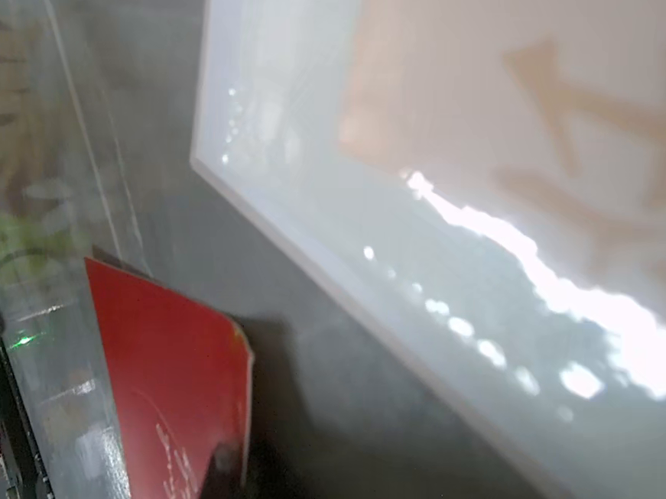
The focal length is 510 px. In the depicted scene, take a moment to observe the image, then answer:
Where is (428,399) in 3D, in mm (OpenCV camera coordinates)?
(11, 16, 68)

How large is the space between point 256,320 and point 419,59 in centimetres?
5.3

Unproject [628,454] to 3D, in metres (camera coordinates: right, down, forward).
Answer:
(0.025, 0.016, 0.053)

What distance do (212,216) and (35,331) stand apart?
19.9 cm

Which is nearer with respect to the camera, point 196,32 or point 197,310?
point 196,32

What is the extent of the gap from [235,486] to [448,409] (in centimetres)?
3.8

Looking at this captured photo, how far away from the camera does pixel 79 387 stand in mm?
197

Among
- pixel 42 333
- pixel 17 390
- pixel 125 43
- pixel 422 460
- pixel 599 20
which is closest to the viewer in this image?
pixel 599 20

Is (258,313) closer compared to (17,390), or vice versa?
(258,313)

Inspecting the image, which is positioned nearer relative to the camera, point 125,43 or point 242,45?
point 242,45

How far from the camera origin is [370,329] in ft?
0.237

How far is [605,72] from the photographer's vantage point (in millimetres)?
44

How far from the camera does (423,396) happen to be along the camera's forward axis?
0.069 meters

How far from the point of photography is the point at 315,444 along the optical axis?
88 millimetres

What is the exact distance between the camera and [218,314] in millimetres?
99

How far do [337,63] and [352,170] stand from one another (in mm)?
12

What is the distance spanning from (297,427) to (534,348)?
4.7 centimetres

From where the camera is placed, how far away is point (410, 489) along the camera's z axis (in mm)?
75

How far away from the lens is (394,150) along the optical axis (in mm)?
60

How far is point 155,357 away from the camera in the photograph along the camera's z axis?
0.412 ft

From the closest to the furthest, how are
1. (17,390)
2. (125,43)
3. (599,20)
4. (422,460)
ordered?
(599,20)
(422,460)
(125,43)
(17,390)

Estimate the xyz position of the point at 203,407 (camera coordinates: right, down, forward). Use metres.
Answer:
(-0.028, 0.031, 0.110)

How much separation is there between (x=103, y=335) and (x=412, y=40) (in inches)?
5.24
